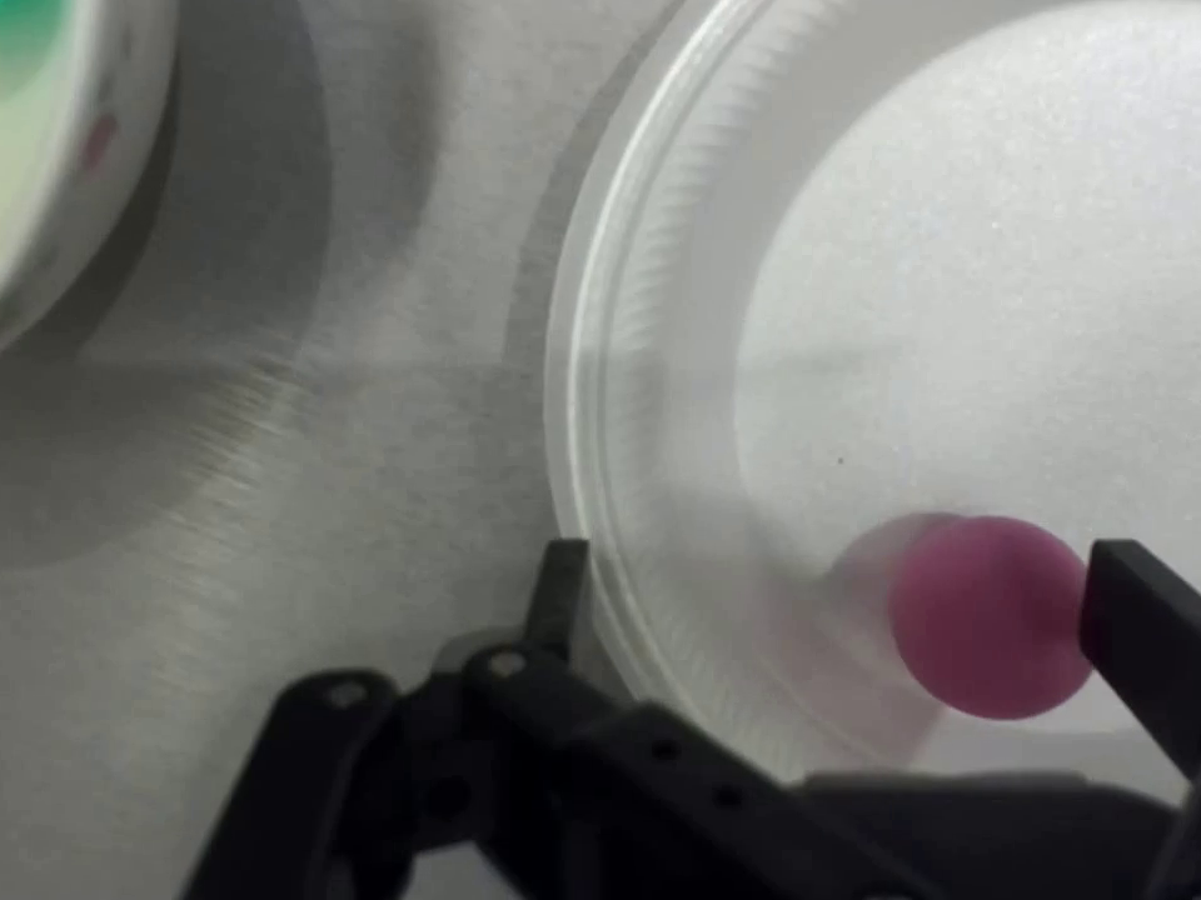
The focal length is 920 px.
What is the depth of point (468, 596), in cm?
21.2
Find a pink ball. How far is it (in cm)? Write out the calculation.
Location: (988, 620)
Edge pixels: (982, 516), (993, 718)
Apparent size = sqrt((993 - 982)**2 + (718 - 516)**2) = 202 px
Physical size ~ 4.0 cm
Distance = focal length * physical size / apparent size = 920 * 4.0 / 202 = 18.2 cm
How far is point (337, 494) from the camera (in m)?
0.206
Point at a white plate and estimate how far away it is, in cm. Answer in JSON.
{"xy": [1104, 313], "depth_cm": 19.4}
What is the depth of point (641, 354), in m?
0.184
